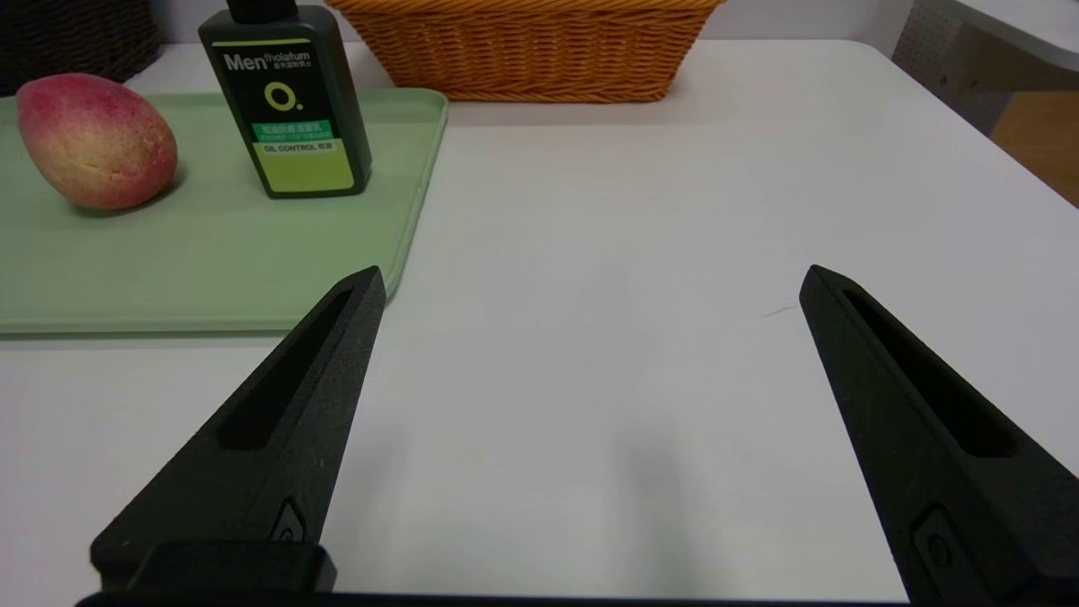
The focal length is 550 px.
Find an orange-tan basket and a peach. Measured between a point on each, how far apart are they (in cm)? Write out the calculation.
Orange-tan basket: pixel (593, 51), depth ≈ 40.7 cm
Peach: pixel (99, 140), depth ≈ 30.1 cm
Gap in the image plane ≈ 30.1 cm
Depth gap = 40.7 - 30.1 = 10.6 cm
Straight-line distance = sqrt(gap in the image plane^2 + depth gap^2) = sqrt(30.1^2 + 10.6^2) = 31.9 cm
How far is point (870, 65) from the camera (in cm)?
50.7
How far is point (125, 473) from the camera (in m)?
0.207
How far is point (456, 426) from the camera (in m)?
0.221
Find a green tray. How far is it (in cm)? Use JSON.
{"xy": [219, 260], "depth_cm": 29.9}
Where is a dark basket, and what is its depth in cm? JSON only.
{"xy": [95, 36], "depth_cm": 45.9}
